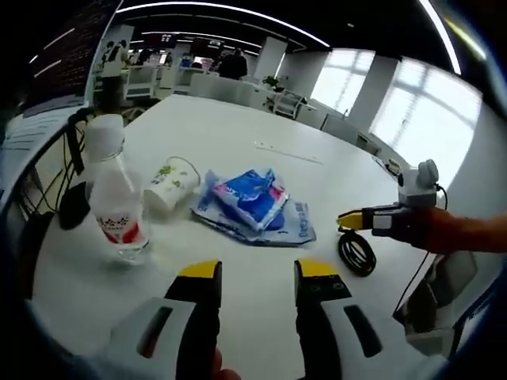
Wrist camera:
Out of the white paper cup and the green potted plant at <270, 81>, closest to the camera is the white paper cup.
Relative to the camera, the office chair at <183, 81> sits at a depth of 1.739m.
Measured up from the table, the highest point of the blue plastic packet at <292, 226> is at 0.021m.
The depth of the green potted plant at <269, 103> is 3.115m.
